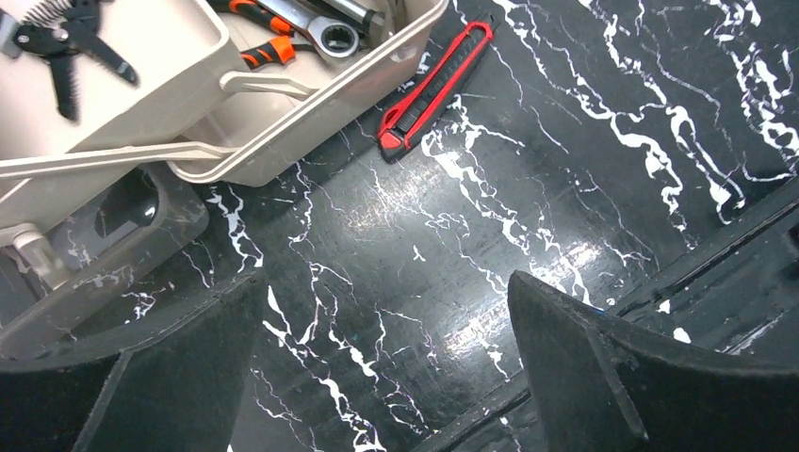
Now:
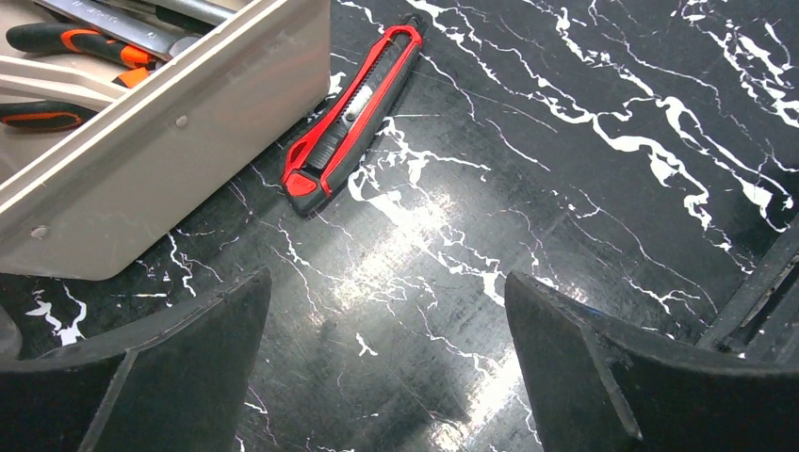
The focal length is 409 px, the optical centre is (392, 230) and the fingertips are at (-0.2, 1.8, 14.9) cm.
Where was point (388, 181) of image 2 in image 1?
[449, 144]
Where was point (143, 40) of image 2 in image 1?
[288, 15]
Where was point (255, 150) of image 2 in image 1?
[361, 109]
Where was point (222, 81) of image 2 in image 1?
[361, 79]
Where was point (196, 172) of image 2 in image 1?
[326, 127]
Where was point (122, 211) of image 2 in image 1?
[282, 149]
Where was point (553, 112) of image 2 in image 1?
[582, 107]
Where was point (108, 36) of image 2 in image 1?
[262, 7]
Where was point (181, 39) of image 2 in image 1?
[316, 18]
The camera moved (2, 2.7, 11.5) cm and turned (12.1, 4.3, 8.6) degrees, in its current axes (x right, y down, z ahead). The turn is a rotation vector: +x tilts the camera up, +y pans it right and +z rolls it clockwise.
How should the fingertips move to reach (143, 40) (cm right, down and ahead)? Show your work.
Same point in image 1: (288, 15)
Lens distortion: small
Corrected for the turn = (288, 15) rotated by (-12.1, -4.3, -8.6) degrees = (241, 130)
Shift in x = 241 - 143 = 98 px
Pixels from centre = 241 - 392 = -151 px
Depth = (focal length * move right - pixels from centre * move ahead) / shift = (409 * 2 - (-151) * 11.5) / 98 = (818 - (-1736.5)) / 98 = 2554.5 / 98 = 26.1 cm
Right of the camera: about -16.1 cm
Down from the camera: about -12.3 cm
Offset = (right, down, depth) - fingertips = (-16.1, -12.3, 26.1) - (-0.2, 1.8, 14.9) = (-15.9, -14.1, 11.2) cm
Between the fingers? no
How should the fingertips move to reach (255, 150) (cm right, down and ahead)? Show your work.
Same point in image 1: (361, 109)
Lens distortion: small
Corrected for the turn = (361, 109) rotated by (-12.1, -4.3, -8.6) degrees = (321, 206)
Shift in x = 321 - 255 = 66 px
Pixels from centre = 321 - 392 = -71 px
Depth = (focal length * move right - pixels from centre * move ahead) / shift = (409 * 2 - (-71) * 11.5) / 66 = (818 - (-816.5)) / 66 = 1634.5 / 66 = 24.8 cm
Right of the camera = (x - centre x) * depth / focal length = (255 - 392) * 24.8 / 409 = -8.3 cm
Down from the camera = (y - centre y) * depth / focal length = (150 - 230) * 24.8 / 409 = -4.9 cm
Offset = (right, down, depth) - fingertips = (-8.3, -4.9, 24.8) - (-0.2, 1.8, 14.9) = (-8.1, -6.7, 9.9) cm
Between the fingers? no
